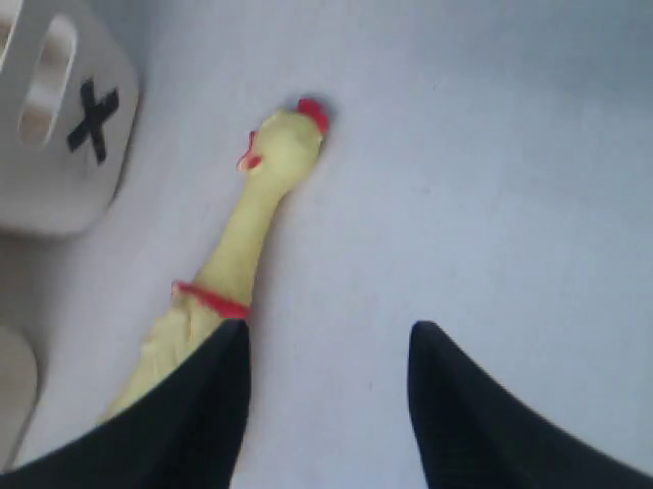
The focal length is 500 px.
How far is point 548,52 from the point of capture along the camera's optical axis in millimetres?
361

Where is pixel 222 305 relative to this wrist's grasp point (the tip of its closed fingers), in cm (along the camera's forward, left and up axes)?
(18.6, 6.4, -1.9)

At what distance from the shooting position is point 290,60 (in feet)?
1.290

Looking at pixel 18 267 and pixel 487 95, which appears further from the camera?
pixel 18 267

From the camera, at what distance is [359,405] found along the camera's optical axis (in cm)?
33.4

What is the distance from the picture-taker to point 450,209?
35.0 centimetres

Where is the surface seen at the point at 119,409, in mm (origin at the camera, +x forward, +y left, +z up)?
(275, 111, -102)

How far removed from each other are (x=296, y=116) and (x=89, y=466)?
30.9 centimetres

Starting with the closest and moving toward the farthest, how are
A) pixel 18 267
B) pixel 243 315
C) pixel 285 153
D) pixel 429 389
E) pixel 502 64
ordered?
pixel 429 389, pixel 243 315, pixel 285 153, pixel 502 64, pixel 18 267

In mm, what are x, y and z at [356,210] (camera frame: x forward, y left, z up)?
(361, -23, 8)

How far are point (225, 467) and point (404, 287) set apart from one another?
0.256 metres

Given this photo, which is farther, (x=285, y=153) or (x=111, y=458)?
(x=285, y=153)

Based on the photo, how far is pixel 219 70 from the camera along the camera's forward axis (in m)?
0.402

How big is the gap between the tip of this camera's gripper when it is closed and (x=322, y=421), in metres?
0.239

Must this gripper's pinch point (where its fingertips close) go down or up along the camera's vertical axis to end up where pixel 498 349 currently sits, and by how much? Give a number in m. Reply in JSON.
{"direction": "down", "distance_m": 0.051}

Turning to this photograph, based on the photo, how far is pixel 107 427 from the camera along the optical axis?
0.074m

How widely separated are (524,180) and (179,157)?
0.257m

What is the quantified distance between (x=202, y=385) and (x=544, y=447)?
0.053 metres

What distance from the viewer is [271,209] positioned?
0.345 metres

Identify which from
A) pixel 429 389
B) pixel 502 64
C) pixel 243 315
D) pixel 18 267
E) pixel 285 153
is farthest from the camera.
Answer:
pixel 18 267

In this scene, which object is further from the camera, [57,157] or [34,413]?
[34,413]

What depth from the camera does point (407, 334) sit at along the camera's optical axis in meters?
0.338

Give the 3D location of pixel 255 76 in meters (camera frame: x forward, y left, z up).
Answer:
(0.396, 0.055, 0.114)

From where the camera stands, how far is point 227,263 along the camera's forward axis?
12.57 inches

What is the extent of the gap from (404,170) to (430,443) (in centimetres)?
27.6

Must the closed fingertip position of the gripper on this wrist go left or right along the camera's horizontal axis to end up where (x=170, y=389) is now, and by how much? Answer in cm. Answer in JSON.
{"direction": "left", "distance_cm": 2.7}

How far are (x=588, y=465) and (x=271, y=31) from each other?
39.0cm
